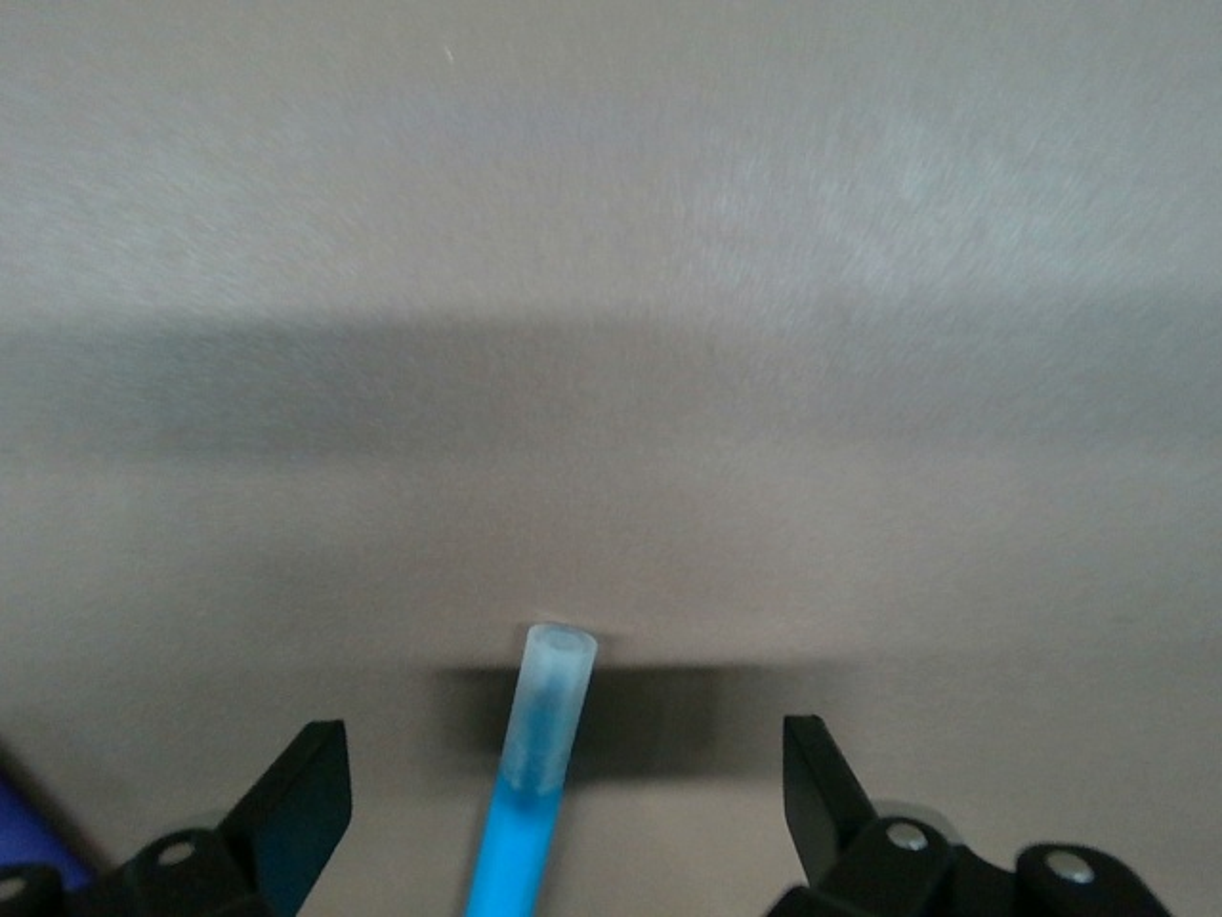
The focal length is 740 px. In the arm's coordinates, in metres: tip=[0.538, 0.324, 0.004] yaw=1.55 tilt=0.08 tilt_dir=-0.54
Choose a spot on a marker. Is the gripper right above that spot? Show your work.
Marker: at (533, 765)
Where the gripper would land: (567, 730)
Error right in the image: about -0.007 m
Error up in the image: about -0.008 m
Image right, in the arm's axes = (cos(yaw), sin(yaw)) = (cos(1.55), sin(1.55)) = (0.021, 1.000)
Image up, in the arm's axes = (-sin(yaw), cos(yaw)) = (-1.000, 0.021)
Move = error right * image right + error up * image up = -0.007 * (0.021, 1.000) + (-0.008) * (-1.000, 0.021) = (0.008, -0.007) m
Goal = tip + move = (0.538, 0.324) + (0.008, -0.007) = (0.546, 0.317) m
Length of the move = sqrt(0.008^2 + (-0.007)^2) = 0.011 m
Lined up (within 0.02 m)? 0.011 < 0.02, so yes
